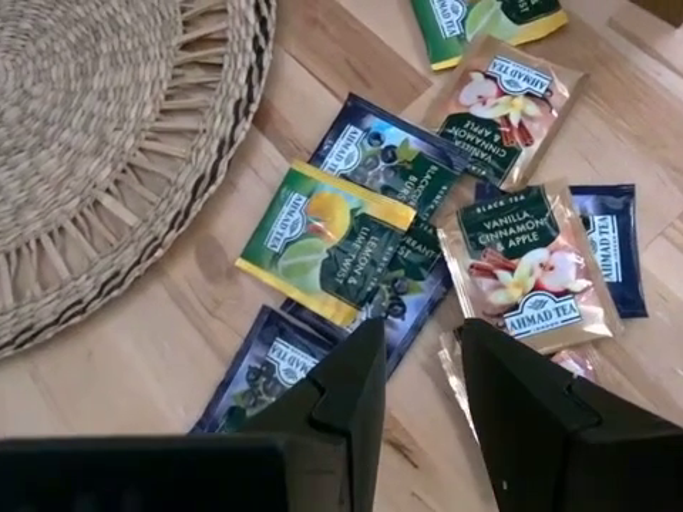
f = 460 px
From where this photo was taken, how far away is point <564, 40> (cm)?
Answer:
roughly 23.2 cm
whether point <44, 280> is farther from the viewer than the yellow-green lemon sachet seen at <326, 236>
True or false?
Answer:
true
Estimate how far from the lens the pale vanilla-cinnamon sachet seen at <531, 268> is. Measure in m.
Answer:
roughly 0.198 m
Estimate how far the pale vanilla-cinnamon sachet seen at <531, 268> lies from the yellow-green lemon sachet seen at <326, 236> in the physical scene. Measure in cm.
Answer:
roughly 9.6 cm
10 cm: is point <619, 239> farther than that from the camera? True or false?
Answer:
true
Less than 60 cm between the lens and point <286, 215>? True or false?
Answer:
true
